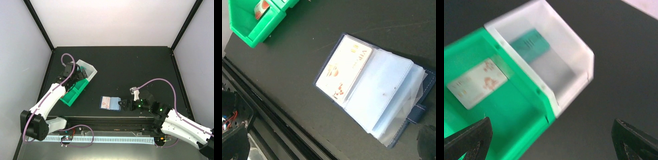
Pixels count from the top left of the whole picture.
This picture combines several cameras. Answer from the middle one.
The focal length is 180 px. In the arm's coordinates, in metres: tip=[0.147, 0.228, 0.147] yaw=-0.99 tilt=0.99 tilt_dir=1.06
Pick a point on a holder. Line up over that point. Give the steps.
Holder: at (344, 74)
Where the gripper would land: (405, 140)
Gap right in the image ~ -0.072 m
Gap up in the image ~ 0.091 m
Image right, in the arm's axes = (cos(yaw), sin(yaw)) = (cos(-0.99), sin(-0.99)) = (0.549, -0.836)
Image up, in the arm's axes = (-sin(yaw), cos(yaw)) = (0.836, 0.549)
Move = gap right * image right + gap up * image up = -0.072 * (0.549, -0.836) + 0.091 * (0.836, 0.549) = (0.037, 0.110) m
New position = tip + move = (0.147, 0.228) + (0.037, 0.110) = (0.184, 0.338) m
Distance to move = sqrt(0.037**2 + 0.110**2) = 0.116 m
Already lined up (within 0.02 m)? 0.116 >= 0.02, so no
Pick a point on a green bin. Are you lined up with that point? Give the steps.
Green bin: at (261, 31)
Where the gripper would land: (405, 140)
Gap right in the image ~ -0.272 m
Gap up in the image ~ 0.237 m
Image right, in the arm's axes = (cos(yaw), sin(yaw)) = (cos(-0.99), sin(-0.99)) = (0.549, -0.836)
Image up, in the arm's axes = (-sin(yaw), cos(yaw)) = (0.836, 0.549)
Move = gap right * image right + gap up * image up = -0.272 * (0.549, -0.836) + 0.237 * (0.836, 0.549) = (0.049, 0.358) m
New position = tip + move = (0.147, 0.228) + (0.049, 0.358) = (0.196, 0.586) m
Distance to move = sqrt(0.049**2 + 0.358**2) = 0.361 m
Lined up (within 0.02 m)? 0.361 >= 0.02, so no
